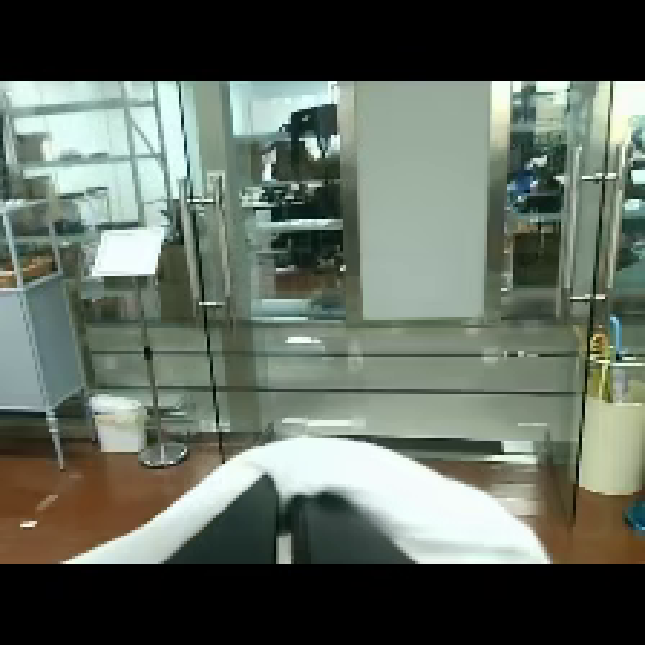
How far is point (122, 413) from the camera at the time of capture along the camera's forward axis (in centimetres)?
239.8

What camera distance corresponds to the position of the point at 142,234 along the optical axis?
7.175ft
